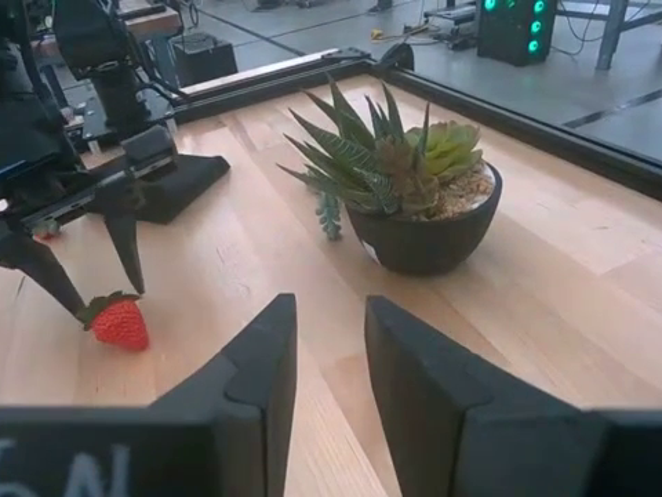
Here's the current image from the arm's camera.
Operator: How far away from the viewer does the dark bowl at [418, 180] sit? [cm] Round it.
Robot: 25 cm
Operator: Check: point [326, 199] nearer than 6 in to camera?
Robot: Nope
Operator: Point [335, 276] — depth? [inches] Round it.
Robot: 12 in
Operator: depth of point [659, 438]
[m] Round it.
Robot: 0.04 m
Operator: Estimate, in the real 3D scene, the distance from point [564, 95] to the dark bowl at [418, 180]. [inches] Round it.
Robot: 103 in
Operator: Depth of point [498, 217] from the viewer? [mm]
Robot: 347 mm
